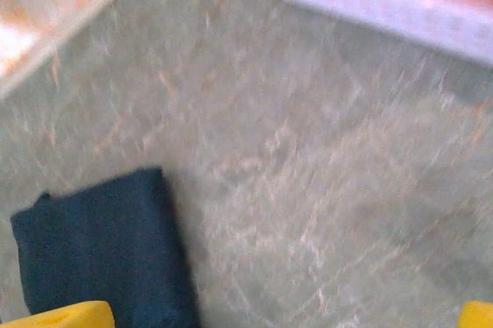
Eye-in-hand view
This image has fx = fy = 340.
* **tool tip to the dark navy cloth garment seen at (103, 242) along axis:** 21.5 centimetres
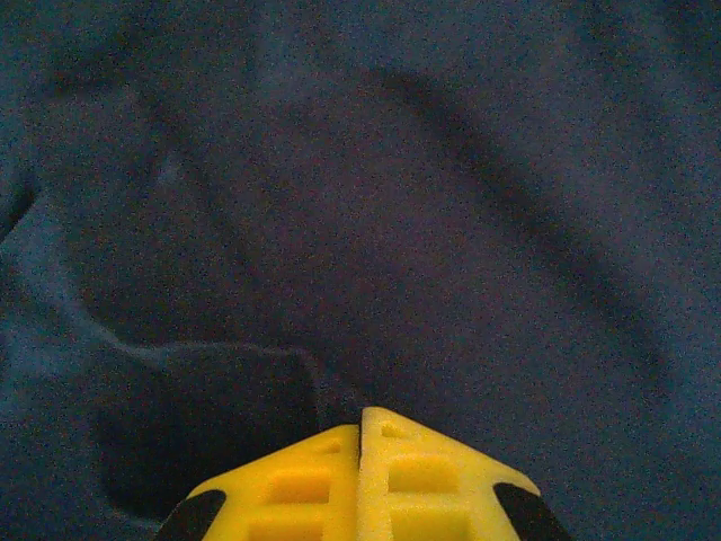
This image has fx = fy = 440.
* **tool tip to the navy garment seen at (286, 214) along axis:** 7.5 centimetres
